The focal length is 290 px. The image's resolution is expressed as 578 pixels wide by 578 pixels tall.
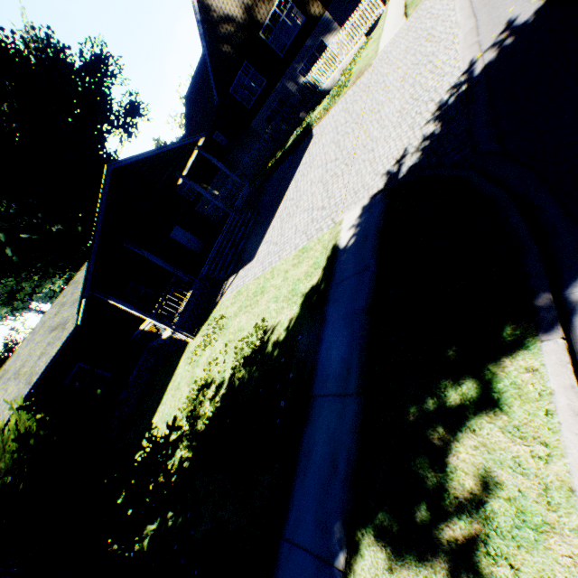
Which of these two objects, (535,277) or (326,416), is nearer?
(535,277)

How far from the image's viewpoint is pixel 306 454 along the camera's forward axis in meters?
4.07

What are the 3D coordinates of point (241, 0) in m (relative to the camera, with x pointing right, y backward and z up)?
(-3.21, -19.56, 19.53)

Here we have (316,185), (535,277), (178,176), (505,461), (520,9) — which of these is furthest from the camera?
(178,176)

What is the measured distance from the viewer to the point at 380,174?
6648 millimetres

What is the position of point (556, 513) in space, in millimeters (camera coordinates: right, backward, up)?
(1837, -1982, -1539)

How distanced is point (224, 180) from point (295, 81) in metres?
15.6

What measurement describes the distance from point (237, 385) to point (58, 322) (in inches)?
542

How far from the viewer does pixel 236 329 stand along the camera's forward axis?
9.34 m

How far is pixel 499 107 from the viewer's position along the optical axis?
4648mm

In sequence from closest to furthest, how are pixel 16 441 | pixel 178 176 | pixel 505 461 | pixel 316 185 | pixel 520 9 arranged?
pixel 505 461, pixel 16 441, pixel 520 9, pixel 316 185, pixel 178 176

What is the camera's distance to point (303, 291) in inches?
272

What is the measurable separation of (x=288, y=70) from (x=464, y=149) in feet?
75.0

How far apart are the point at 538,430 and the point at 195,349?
1148 cm

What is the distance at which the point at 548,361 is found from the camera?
2438mm

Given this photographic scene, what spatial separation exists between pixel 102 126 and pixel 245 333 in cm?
3761

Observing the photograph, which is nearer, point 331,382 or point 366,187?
point 331,382

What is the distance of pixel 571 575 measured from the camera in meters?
1.81

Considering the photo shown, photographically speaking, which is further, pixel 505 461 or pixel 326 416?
pixel 326 416

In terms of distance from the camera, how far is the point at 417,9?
36.5 ft

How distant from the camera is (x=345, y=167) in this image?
8867mm

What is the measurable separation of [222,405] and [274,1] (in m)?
25.1

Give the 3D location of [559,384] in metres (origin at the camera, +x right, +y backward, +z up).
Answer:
(2.16, -2.31, -0.76)
